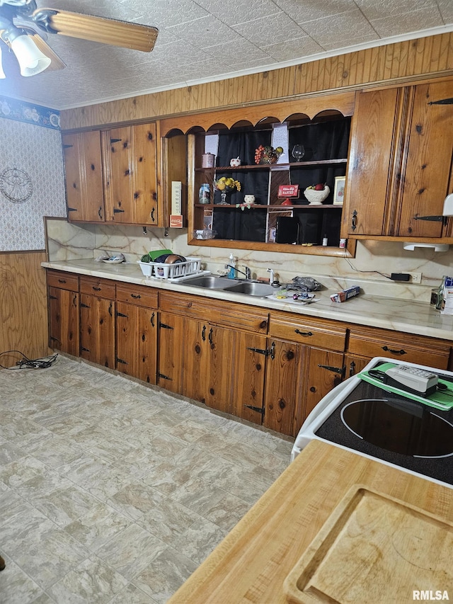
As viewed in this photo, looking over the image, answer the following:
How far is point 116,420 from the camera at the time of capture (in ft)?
9.61

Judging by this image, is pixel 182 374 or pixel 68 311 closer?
pixel 182 374

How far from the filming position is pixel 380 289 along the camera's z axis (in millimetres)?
2844

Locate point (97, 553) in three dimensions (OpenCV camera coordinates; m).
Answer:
(-0.59, 1.14, 1.77)

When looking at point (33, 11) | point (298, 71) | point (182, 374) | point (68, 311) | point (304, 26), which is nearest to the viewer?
point (33, 11)

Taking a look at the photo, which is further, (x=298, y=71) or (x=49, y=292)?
(x=49, y=292)

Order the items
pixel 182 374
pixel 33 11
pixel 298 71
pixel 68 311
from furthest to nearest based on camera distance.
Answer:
pixel 68 311, pixel 182 374, pixel 298 71, pixel 33 11

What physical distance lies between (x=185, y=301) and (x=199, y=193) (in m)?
1.09

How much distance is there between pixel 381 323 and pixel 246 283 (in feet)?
4.38

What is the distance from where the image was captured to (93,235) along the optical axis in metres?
4.58

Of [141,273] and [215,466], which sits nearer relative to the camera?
[215,466]

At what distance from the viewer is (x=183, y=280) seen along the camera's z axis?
3334 millimetres

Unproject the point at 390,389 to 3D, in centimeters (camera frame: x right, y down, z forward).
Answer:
(56, 30, 134)

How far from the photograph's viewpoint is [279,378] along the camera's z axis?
2.69m

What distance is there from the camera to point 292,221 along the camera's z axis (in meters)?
3.14

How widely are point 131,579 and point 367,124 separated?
2.72 m

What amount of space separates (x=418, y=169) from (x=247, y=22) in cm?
127

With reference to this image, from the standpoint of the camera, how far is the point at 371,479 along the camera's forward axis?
91 centimetres

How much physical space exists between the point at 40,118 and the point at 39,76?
0.86 metres

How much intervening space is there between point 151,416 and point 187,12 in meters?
2.60

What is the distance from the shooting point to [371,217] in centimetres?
248

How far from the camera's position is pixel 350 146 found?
2.50 meters

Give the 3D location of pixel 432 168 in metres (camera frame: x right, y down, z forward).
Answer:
(1.19, -0.77, 2.26)
